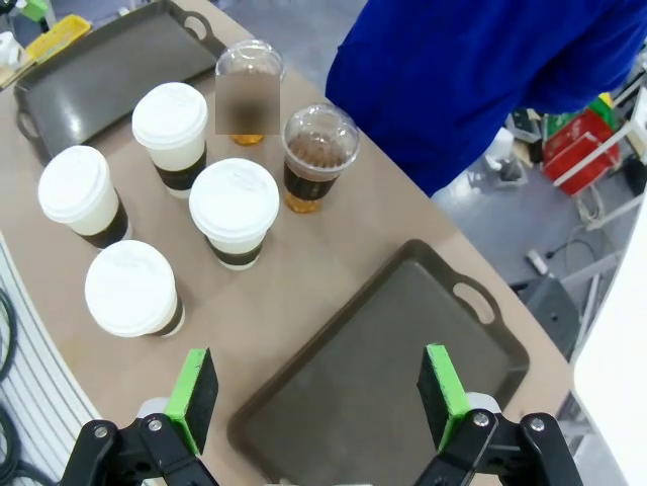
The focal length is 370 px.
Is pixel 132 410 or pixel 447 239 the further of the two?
pixel 447 239

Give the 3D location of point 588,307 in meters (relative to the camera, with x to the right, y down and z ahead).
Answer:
(1.519, 0.308, 1.701)

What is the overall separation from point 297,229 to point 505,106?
386 millimetres

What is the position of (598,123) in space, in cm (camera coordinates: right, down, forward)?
(157.5, -74.6, 158.2)

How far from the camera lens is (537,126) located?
1.91 m

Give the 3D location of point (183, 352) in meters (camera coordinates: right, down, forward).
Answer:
(-0.183, 0.129, 0.442)

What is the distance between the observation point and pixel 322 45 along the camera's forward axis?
1902 millimetres

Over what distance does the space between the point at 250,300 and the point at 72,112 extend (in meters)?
0.47

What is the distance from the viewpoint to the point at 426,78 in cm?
50.8

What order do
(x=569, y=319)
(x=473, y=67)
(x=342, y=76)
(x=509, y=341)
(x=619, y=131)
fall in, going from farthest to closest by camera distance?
(x=619, y=131) > (x=569, y=319) > (x=342, y=76) > (x=509, y=341) > (x=473, y=67)

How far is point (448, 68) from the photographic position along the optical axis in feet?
1.54

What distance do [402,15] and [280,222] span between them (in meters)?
0.36

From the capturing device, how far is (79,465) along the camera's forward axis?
66 millimetres

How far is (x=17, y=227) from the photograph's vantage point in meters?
0.44

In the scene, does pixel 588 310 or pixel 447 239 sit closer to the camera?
pixel 447 239

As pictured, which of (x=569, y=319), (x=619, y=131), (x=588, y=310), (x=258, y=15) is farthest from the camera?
(x=258, y=15)

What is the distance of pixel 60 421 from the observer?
477 millimetres

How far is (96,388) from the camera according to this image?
0.40 m

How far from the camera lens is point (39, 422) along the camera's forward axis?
46.5 cm

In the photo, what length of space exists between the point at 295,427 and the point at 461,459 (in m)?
0.41

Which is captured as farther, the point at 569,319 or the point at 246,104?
the point at 569,319

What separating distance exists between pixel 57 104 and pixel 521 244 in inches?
78.35

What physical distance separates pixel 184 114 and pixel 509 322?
1.855 ft
